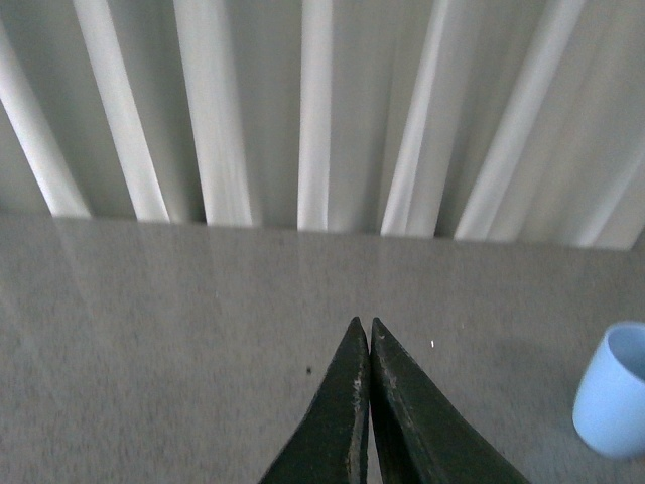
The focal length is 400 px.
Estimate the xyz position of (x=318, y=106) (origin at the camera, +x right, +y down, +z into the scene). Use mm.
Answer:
(-4, -185, 524)

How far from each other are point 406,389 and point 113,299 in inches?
20.56

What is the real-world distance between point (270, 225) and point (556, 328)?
1.459 feet

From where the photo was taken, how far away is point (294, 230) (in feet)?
2.163

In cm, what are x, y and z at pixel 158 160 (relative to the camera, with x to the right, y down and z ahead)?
(-24.2, -12.9, 59.5)

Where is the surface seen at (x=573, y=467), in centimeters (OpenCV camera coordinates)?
(21.8, 19.0, 34.5)

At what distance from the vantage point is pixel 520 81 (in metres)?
0.492

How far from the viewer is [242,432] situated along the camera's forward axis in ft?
1.197

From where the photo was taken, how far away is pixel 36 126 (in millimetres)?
582

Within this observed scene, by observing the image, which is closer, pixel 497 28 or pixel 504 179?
pixel 497 28

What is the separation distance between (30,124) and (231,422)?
0.523 metres

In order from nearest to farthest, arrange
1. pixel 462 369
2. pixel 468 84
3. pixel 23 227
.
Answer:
1. pixel 462 369
2. pixel 468 84
3. pixel 23 227

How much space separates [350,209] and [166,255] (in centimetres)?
28.7

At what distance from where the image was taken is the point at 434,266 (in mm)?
583

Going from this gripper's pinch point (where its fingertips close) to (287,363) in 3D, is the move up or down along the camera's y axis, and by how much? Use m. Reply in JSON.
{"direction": "down", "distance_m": 0.103}

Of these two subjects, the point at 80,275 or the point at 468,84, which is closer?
the point at 468,84

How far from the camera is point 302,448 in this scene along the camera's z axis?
6.0cm

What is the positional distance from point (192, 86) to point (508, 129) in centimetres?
41.8

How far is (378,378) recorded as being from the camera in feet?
0.264

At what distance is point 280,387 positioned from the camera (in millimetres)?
405

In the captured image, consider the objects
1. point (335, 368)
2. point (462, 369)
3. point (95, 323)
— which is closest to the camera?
point (335, 368)

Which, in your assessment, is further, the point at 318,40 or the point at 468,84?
the point at 468,84

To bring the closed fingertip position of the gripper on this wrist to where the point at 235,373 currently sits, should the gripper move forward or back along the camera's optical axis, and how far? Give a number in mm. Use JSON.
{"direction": "forward", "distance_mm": 317}

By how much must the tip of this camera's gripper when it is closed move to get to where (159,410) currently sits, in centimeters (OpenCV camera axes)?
(-16.4, 13.4, 27.9)

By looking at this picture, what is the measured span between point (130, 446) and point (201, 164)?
39.1 centimetres

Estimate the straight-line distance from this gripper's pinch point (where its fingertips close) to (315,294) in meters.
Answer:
0.427

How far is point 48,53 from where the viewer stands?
547 millimetres
